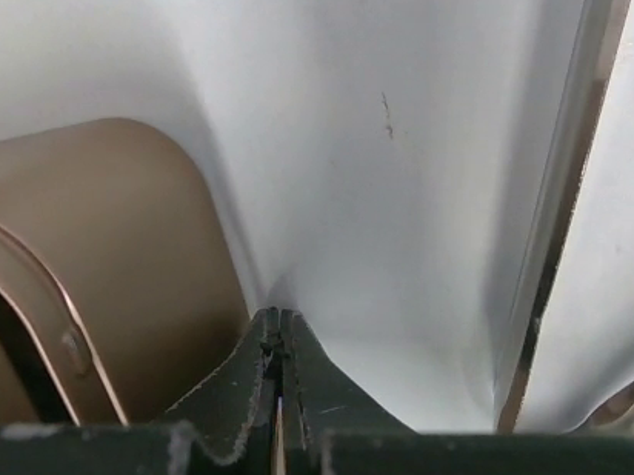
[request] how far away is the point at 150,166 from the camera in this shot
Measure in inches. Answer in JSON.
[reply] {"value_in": 5.0}
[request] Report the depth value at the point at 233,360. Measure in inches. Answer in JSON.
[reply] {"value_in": 4.2}
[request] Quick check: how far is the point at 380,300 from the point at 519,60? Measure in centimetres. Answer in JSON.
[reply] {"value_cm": 5.9}
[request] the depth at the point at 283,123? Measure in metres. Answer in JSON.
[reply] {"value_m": 0.128}
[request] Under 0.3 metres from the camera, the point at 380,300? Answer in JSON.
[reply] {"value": true}
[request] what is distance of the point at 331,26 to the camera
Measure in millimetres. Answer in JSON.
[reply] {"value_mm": 117}
